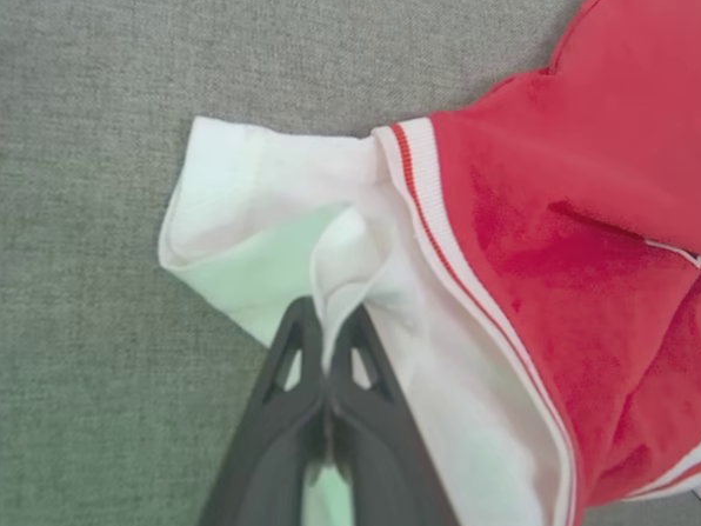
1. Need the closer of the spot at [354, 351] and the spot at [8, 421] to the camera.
spot at [354, 351]
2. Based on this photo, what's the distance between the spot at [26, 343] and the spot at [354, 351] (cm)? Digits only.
8
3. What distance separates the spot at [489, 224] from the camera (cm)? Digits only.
15
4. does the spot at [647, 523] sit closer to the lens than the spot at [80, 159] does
no
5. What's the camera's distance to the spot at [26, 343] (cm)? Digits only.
12
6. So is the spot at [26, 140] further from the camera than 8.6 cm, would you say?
yes
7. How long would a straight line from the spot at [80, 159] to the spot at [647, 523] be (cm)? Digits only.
20
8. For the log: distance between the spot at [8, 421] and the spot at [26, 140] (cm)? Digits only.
6
